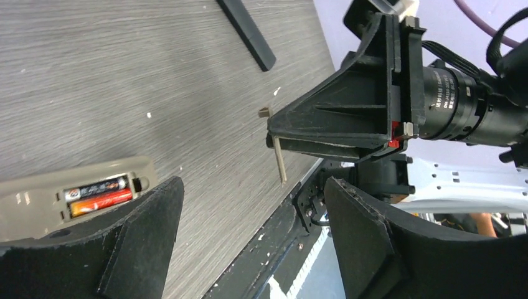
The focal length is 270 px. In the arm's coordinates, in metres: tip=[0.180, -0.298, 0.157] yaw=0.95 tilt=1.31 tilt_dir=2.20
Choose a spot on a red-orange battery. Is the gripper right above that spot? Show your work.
Red-orange battery: at (83, 207)
Going straight down, the gripper lands at: (133, 200)
Error right in the image: about -0.045 m
Error up in the image: about -0.010 m
Image right, in the arm's axes = (cos(yaw), sin(yaw)) = (cos(0.95), sin(0.95)) = (0.582, 0.813)
Image up, in the arm's axes = (-sin(yaw), cos(yaw)) = (-0.813, 0.582)
Move = error right * image right + error up * image up = -0.045 * (0.582, 0.813) + (-0.010) * (-0.813, 0.582) = (-0.018, -0.042) m
Target = tip + move = (0.180, -0.298) + (-0.018, -0.042) = (0.162, -0.340) m
Distance to move = sqrt((-0.018)^2 + (-0.042)^2) = 0.046 m
Lined up (within 0.02 m)? 0.046 >= 0.02, so no
